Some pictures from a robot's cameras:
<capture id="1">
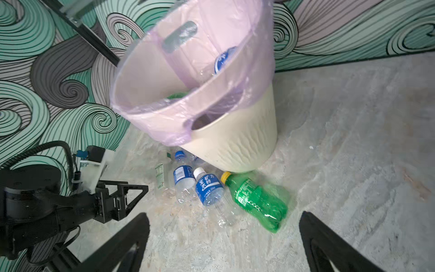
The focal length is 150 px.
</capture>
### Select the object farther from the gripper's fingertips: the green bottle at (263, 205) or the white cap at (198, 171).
the white cap

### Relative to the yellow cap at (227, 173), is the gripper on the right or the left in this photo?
left

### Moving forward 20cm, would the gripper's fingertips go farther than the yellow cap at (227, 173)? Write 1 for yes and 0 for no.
0

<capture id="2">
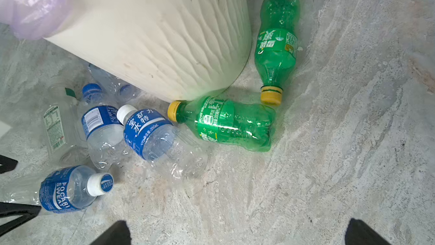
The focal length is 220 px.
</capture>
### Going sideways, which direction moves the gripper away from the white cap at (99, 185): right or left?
right

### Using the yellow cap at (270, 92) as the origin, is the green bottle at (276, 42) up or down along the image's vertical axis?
up

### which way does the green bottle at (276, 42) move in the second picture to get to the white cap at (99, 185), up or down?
down

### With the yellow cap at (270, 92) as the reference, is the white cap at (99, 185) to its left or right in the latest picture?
left

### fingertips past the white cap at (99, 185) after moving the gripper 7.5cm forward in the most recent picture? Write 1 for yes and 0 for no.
0

